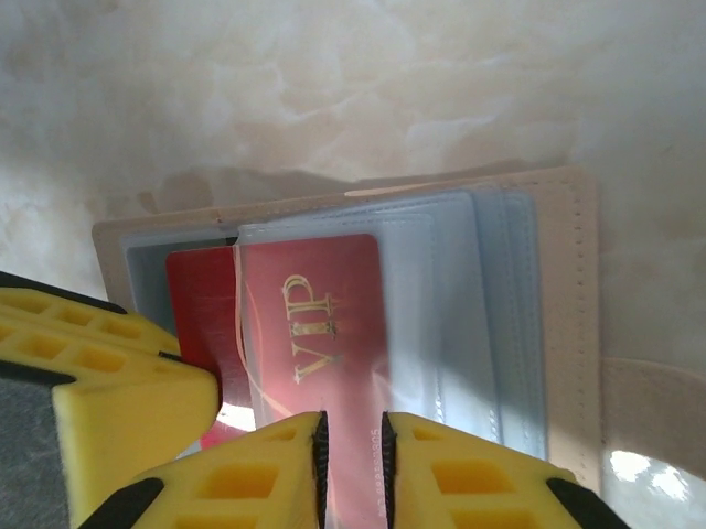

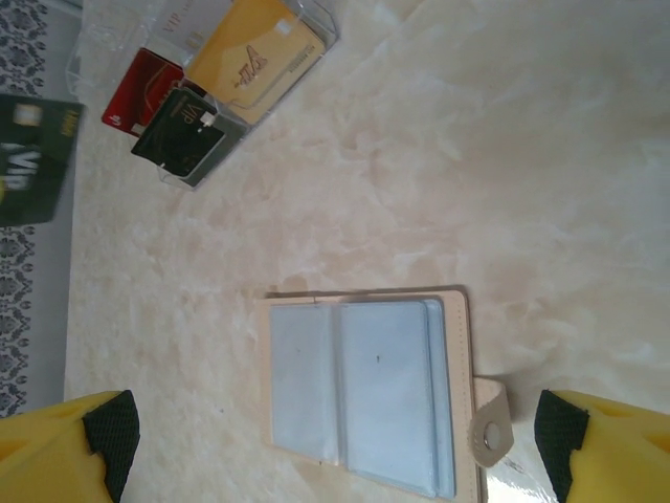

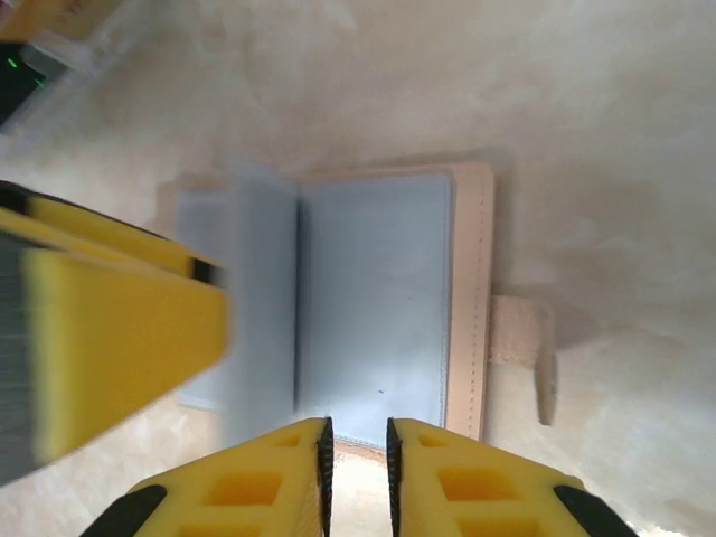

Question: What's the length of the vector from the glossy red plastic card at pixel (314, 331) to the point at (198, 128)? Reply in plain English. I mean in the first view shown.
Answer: Estimated: 8.0 centimetres.

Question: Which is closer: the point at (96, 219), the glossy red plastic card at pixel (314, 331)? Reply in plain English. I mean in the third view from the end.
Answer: Going with the glossy red plastic card at pixel (314, 331).

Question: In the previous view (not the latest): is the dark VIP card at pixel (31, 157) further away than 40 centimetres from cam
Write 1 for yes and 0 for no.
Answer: 0

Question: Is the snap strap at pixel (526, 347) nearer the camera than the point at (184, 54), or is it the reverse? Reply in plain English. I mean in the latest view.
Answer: The nearer one is the snap strap at pixel (526, 347).

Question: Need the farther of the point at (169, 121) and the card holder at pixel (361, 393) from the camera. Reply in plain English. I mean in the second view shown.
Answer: It would be the point at (169, 121).

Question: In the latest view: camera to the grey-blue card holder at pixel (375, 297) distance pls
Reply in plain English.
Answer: Depth: 15.9 centimetres.

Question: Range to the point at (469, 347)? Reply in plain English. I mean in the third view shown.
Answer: Around 14.7 centimetres.

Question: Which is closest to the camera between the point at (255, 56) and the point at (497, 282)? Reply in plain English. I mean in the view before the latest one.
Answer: The point at (497, 282) is the nearer one.

